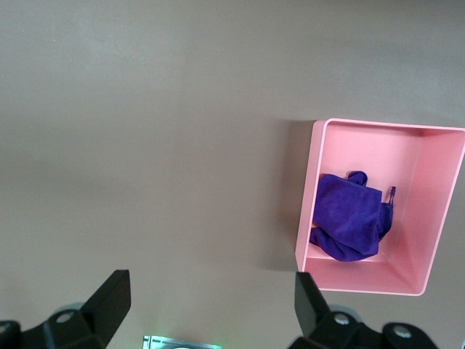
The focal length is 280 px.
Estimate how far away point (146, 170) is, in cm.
57.9
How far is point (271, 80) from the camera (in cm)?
53.4
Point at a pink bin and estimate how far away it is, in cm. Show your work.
Position in the image: (414, 158)
Endpoints: (367, 292), (390, 123)
Span in pixels = sqrt((390 - 367)^2 + (292 - 123)^2) = 171 px
True span: about 33.5 cm
Distance from the camera = focal length * true span / span in pixels = 280 * 33.5 / 171 = 54.9 cm
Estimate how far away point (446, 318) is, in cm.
67.2
